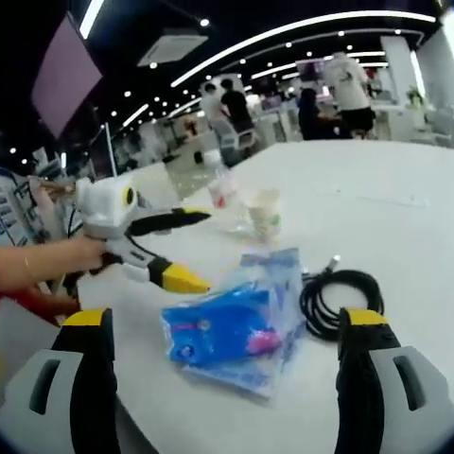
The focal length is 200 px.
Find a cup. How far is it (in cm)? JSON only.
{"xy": [262, 203], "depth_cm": 35.7}
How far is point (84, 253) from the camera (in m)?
0.22
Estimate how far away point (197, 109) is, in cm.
451.6
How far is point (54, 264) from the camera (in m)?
0.20
